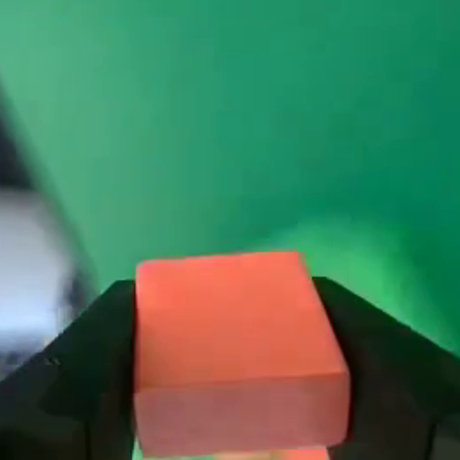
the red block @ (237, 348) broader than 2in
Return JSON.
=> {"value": false}
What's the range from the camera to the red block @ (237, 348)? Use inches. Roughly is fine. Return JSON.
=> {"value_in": 3}
